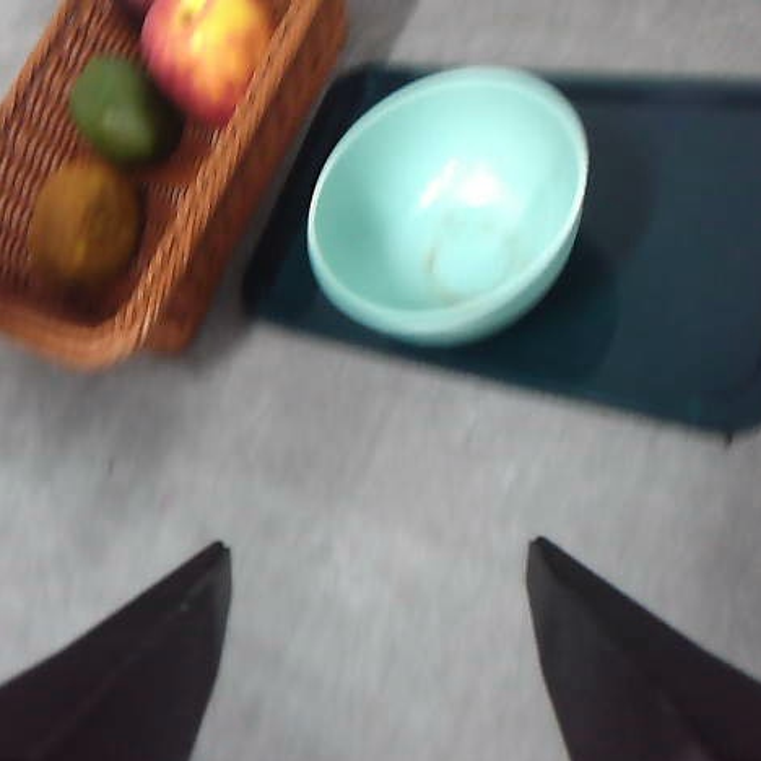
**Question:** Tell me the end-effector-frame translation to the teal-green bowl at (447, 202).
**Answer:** right 1.4 inches, up 1.1 inches and forward 10.5 inches

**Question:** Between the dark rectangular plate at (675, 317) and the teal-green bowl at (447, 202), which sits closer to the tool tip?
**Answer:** dark rectangular plate

